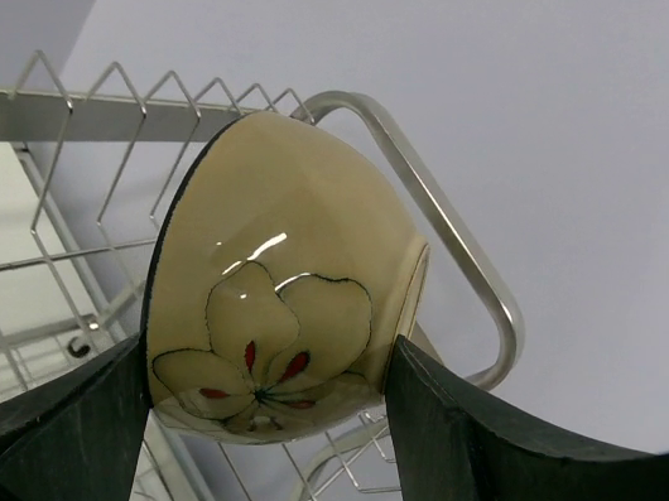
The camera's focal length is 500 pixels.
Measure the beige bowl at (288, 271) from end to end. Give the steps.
Physical size ≈ 9.1 cm
Endpoints: (235, 442), (331, 135)
Size in pixels = √((331 − 235)² + (442 − 135)²) = 322 px
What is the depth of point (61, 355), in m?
0.521
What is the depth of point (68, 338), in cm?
53.3
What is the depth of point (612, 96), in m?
0.300
